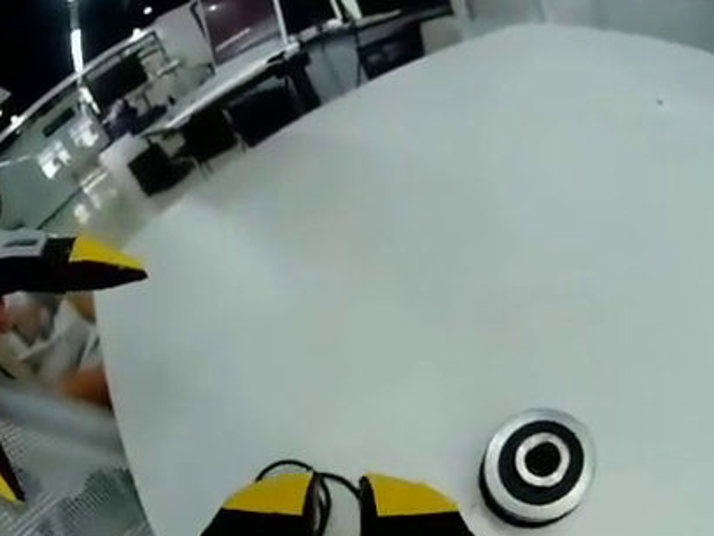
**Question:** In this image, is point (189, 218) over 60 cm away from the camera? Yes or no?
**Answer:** no

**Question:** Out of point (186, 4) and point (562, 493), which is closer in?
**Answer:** Between point (186, 4) and point (562, 493), the one closer to the camera is point (562, 493).

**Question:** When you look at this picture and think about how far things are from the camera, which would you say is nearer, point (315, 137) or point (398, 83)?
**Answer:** Between point (315, 137) and point (398, 83), the one that comes first in depth is point (315, 137).

